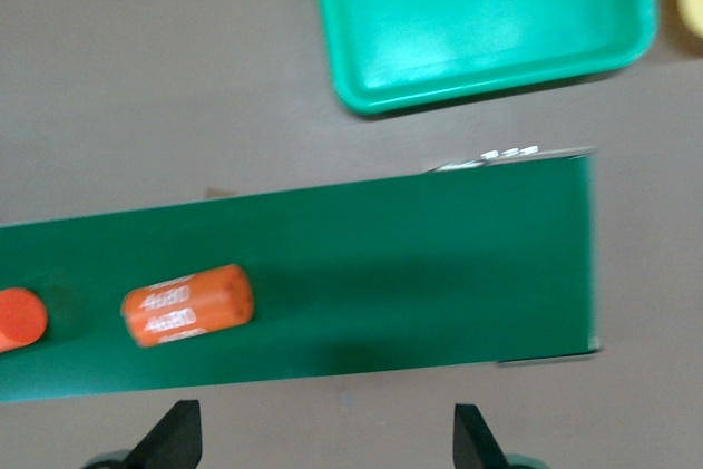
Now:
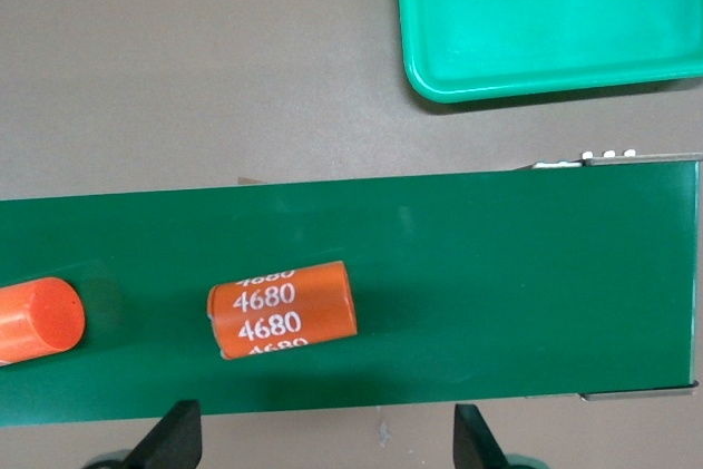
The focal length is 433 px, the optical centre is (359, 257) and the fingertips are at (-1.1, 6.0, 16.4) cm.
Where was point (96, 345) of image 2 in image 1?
[56, 338]
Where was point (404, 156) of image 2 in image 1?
[345, 160]
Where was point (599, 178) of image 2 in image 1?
[498, 176]
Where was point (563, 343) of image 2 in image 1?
[474, 320]
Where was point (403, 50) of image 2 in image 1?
[331, 69]
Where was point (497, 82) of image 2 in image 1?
[419, 90]
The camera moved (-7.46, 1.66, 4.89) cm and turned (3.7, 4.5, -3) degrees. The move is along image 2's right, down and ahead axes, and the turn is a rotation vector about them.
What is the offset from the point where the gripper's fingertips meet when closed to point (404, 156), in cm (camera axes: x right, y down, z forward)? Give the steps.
Same point in image 1: (345, 160)
Lens distortion: small
With the camera's turn undone = (345, 160) rotated by (-3.7, -4.5, 3) degrees = (316, 187)
Shift in x = 316 - 404 = -88 px
Pixels from centre = 316 - 359 = -43 px
Depth = (focal length · move right - pixels from centre · move ahead) / shift = (433 · (-7.46) - (-43) · 4.89) / (-88) = (-3230.18 - (-210.27)) / (-88) = -3019.91 / (-88) = 34.3 cm
Right of the camera = (x - centre x) · depth / focal length = (404 - 359) · 34.3 / 433 = 3.6 cm
Down from the camera = (y - centre y) · depth / focal length = (156 - 257) · 34.3 / 433 = -8.0 cm
From the fingertips = (right, down, depth) - fingertips = (3.6, -8.0, 34.3) - (-1.1, 6.0, 16.4) = (4.7, -14.0, 17.9) cm
Would closing now pinch that exact spot? no
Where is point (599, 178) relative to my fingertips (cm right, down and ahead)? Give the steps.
Same point in image 1: (498, 176)
Lens distortion: small
With the camera's turn undone = (498, 176) rotated by (-3.7, -4.5, 3) degrees = (463, 212)
Shift in x = 463 - 599 = -136 px
Pixels from centre = 463 - 359 = 104 px
Depth = (focal length · move right - pixels from centre · move ahead) / shift = (433 · (-7.46) - 104 · 4.89) / (-136) = (-3230.18 - 508.56) / (-136) = -3738.74 / (-136) = 27.5 cm
Right of the camera ≈ 15.5 cm
Down from the camera ≈ -5.1 cm
From the fingertips = (right, down, depth) - fingertips = (15.5, -5.1, 27.5) - (-1.1, 6.0, 16.4) = (16.6, -11.1, 11.1) cm
Would closing now pinch that exact spot? no
